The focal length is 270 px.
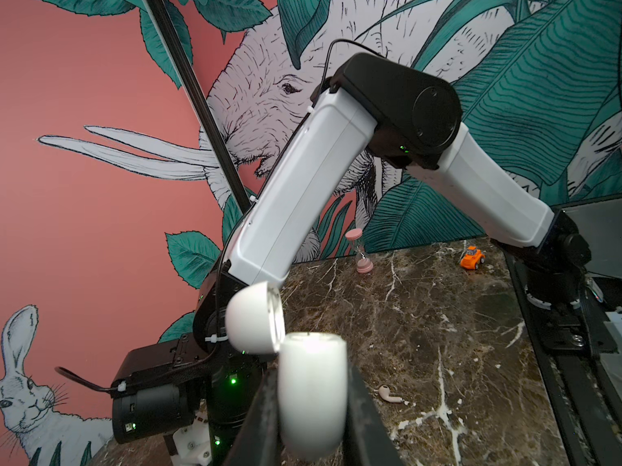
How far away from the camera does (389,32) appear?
1.998 feet

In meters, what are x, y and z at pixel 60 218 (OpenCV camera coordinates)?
(-0.519, -0.028, 0.565)

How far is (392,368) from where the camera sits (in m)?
0.44

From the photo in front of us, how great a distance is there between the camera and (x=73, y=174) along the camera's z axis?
0.60 metres

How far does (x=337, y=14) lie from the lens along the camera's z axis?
632 mm

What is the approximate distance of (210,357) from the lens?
23.7 cm

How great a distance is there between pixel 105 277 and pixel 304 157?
24.14 inches

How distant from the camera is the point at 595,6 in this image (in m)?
0.48

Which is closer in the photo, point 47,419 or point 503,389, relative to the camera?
point 503,389

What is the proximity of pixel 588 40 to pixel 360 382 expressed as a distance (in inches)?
29.83

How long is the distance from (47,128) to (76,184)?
11.5 centimetres

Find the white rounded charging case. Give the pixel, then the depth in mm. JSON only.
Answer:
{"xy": [311, 395], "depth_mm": 74}

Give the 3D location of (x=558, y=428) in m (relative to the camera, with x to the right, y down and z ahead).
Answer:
(0.263, 0.194, 0.298)

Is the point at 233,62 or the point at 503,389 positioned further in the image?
the point at 233,62

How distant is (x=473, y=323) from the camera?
1.473 feet

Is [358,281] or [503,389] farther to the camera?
[358,281]

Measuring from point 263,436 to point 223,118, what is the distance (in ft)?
3.13

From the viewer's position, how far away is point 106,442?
53.7cm
